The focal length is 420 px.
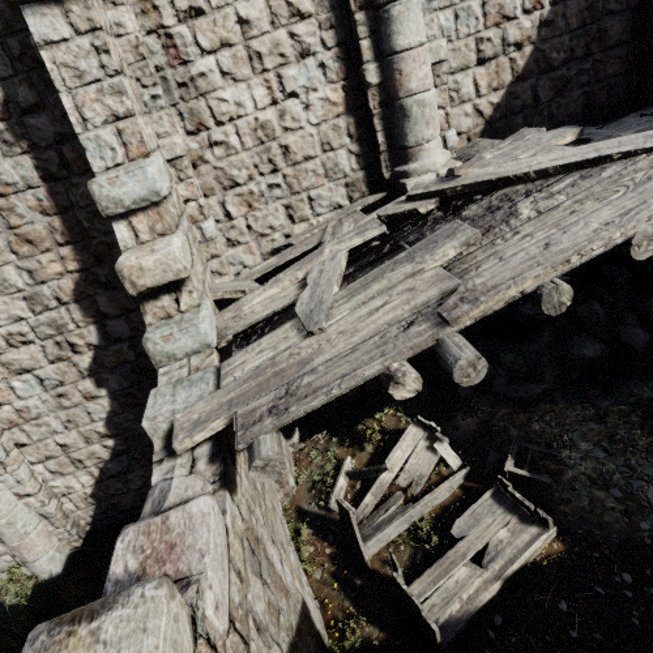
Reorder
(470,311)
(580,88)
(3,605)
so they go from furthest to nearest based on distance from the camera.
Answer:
(3,605) > (580,88) > (470,311)

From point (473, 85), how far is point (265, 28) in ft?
11.5

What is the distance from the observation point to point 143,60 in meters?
5.39

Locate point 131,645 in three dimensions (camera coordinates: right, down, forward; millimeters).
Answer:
(-916, 1482, 2077)

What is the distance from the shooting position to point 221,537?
3377 millimetres

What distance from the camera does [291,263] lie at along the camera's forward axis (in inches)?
253

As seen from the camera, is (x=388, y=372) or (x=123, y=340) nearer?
(x=388, y=372)

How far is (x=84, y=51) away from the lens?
458cm

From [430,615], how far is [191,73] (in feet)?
27.1

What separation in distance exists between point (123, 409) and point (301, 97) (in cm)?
652

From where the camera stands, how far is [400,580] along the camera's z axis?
18.7 feet

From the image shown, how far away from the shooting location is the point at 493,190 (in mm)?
5280

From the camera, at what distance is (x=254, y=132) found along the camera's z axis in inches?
251

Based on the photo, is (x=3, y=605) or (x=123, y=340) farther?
(x=3, y=605)

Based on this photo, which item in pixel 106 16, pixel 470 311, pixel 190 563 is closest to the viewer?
pixel 190 563

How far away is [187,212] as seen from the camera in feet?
21.1

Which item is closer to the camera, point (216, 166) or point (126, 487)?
point (216, 166)

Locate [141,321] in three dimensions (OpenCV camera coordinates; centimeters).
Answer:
(-330, -10, 739)

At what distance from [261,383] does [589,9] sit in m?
7.96

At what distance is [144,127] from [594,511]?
8288mm

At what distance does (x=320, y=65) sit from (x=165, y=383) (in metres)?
5.17

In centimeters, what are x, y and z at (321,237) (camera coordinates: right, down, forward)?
(-7, -146, 663)

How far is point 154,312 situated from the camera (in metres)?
5.34
